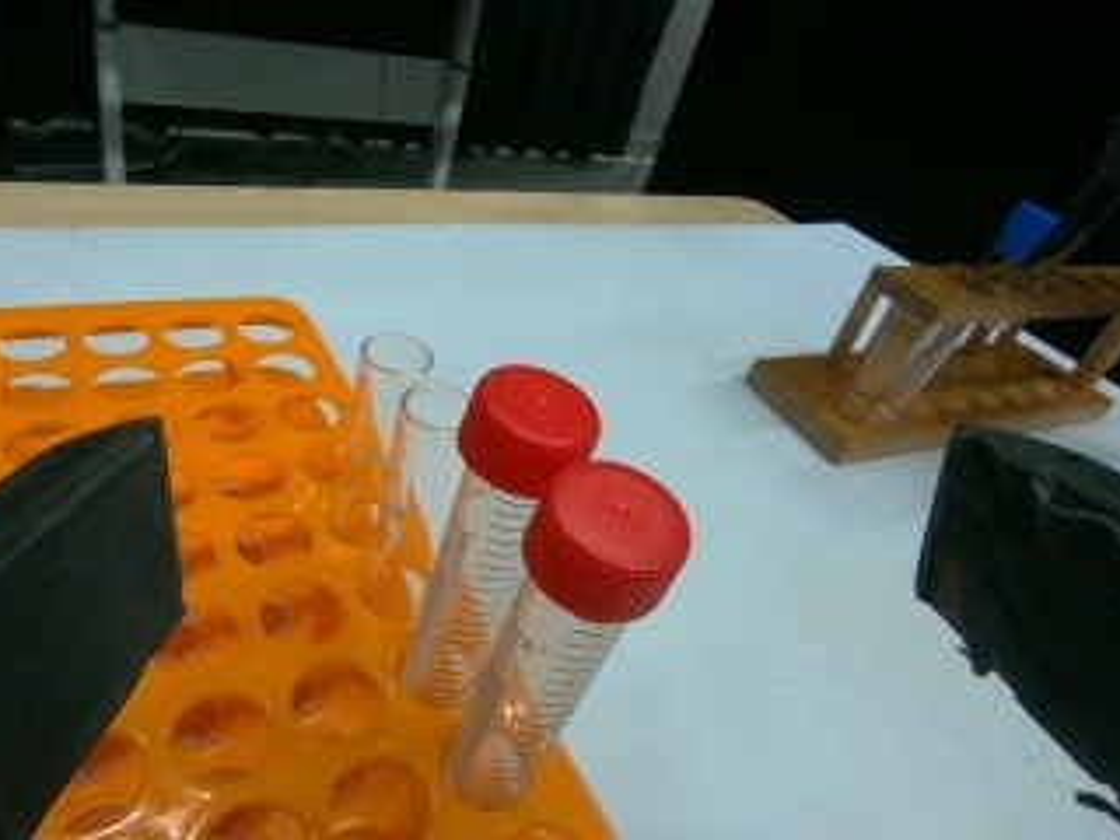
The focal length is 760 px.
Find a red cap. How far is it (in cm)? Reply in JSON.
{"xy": [607, 540], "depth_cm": 9.5}
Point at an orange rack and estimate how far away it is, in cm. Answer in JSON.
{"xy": [267, 743], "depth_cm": 14.2}
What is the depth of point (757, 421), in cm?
36.6
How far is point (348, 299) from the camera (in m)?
0.370
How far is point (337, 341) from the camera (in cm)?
33.9
